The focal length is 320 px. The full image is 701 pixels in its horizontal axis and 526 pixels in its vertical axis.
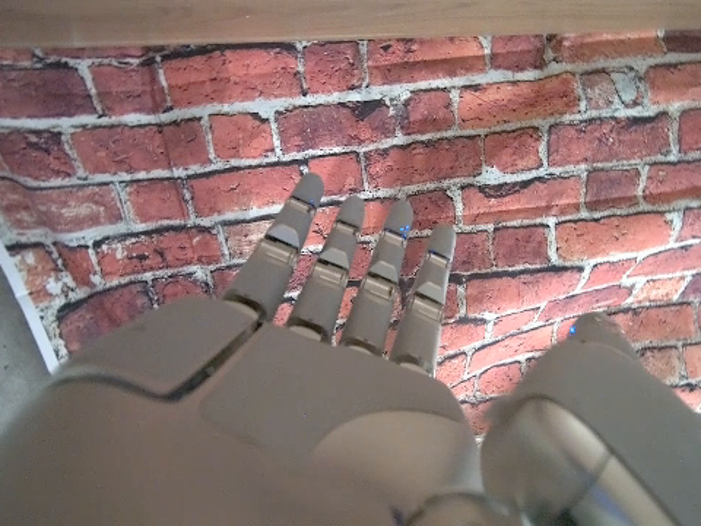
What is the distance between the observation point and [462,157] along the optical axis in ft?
1.651

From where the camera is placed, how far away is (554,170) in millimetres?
481

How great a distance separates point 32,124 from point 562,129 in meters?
0.743

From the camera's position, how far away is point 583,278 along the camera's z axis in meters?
0.494

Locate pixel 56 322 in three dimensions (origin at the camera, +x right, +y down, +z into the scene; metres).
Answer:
(-0.346, 0.066, 0.421)

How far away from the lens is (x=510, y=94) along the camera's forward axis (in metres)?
0.488

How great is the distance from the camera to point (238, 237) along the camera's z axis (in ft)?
1.778

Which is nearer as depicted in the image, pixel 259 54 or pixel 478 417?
pixel 259 54

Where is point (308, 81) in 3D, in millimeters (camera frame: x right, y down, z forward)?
(-58, -246, 494)

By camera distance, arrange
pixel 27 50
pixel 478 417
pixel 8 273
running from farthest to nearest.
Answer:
pixel 478 417, pixel 27 50, pixel 8 273

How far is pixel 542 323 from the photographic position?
57.0 cm

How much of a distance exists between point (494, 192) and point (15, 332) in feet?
2.201

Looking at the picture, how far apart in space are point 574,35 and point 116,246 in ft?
2.494

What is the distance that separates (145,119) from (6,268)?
9.61 inches

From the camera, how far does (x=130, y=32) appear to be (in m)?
0.417

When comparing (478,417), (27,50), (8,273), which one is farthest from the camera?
(478,417)

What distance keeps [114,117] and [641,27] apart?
0.775m

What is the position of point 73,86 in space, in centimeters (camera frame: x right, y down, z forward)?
(-36.9, -21.8, 48.6)

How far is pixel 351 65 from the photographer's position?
19.67 inches

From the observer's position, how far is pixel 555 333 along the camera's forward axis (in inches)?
23.32

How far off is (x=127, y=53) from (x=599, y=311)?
2.837ft

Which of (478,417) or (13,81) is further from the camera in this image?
(478,417)

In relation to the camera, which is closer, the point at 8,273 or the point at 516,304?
the point at 8,273
